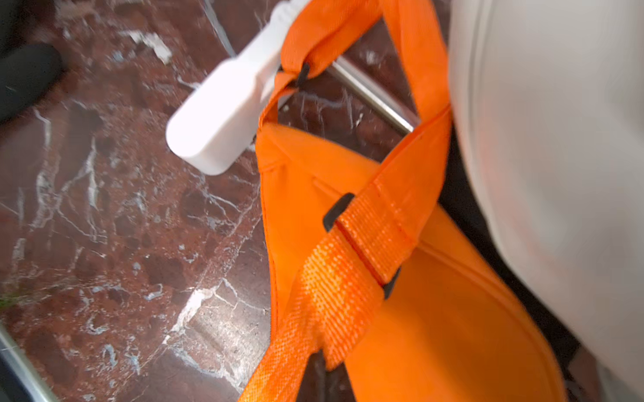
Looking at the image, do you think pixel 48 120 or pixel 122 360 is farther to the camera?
pixel 48 120

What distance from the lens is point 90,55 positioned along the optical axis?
0.847 ft

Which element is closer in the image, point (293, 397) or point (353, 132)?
point (293, 397)

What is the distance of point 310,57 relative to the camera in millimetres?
189

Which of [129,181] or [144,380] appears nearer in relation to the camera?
[144,380]

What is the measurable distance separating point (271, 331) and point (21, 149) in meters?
0.259

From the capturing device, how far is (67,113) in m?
0.252

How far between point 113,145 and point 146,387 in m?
0.181

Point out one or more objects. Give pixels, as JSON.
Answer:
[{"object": "strap", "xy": [348, 274]}]

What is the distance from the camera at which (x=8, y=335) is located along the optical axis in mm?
230

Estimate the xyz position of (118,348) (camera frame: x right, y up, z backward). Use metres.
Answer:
(-0.155, -0.104, -0.222)

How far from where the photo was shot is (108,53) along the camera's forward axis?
0.257 metres

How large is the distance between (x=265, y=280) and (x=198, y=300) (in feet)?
0.175

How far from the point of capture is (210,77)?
199 millimetres

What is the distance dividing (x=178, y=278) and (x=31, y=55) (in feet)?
0.702

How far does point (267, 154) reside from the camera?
0.631ft

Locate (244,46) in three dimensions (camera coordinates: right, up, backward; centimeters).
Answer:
(-6.6, 12.3, -24.8)

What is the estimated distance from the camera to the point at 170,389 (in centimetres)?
21.5
